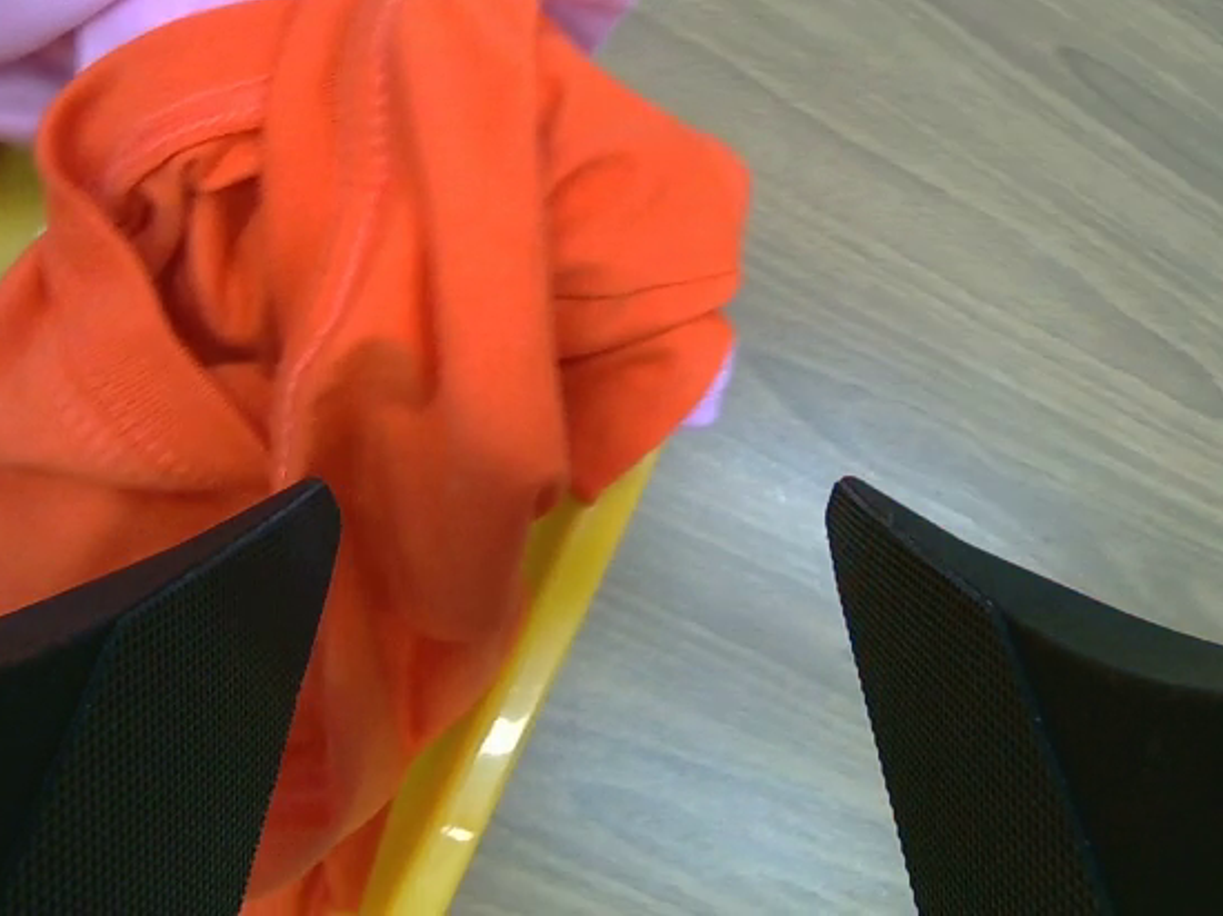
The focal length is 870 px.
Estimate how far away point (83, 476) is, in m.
0.160
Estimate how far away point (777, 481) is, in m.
0.266
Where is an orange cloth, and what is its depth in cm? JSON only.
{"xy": [372, 243], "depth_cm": 15.3}
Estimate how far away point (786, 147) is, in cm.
27.2
